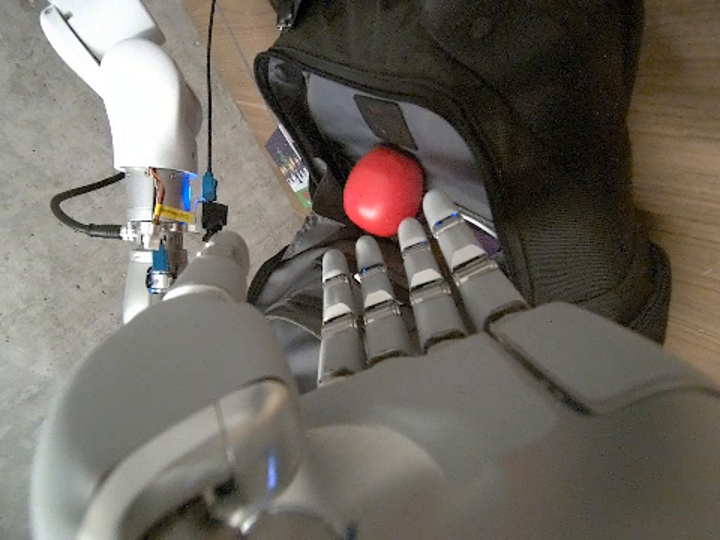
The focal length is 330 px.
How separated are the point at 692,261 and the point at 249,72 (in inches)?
29.10

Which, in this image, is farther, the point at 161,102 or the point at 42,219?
the point at 42,219

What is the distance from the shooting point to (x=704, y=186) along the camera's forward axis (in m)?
0.229

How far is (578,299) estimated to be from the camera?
0.687ft

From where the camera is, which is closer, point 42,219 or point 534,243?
point 534,243

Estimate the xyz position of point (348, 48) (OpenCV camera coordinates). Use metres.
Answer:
(-0.009, -0.144, 0.241)

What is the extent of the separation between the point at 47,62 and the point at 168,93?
0.633 m

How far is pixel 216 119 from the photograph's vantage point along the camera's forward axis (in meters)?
0.869

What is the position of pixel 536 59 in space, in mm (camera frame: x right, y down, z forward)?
(87, -96, 174)

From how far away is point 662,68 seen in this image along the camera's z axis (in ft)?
0.687

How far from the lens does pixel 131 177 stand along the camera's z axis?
1.002 feet

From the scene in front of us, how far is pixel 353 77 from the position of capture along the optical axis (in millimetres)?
238

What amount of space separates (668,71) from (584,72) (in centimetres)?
7.9

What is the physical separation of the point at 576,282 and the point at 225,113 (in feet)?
3.003

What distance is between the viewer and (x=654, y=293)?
0.709 feet

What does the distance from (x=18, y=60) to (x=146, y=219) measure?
2.183 ft

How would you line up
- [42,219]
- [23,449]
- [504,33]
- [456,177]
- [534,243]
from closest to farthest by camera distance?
[504,33] → [534,243] → [456,177] → [42,219] → [23,449]

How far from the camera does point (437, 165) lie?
0.945 feet

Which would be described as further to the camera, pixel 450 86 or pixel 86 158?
pixel 86 158

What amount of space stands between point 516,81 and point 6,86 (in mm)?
935

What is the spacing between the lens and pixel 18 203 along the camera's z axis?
0.696 metres

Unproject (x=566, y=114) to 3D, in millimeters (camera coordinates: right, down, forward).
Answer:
(104, -72, 177)

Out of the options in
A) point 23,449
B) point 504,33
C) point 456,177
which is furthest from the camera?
point 23,449
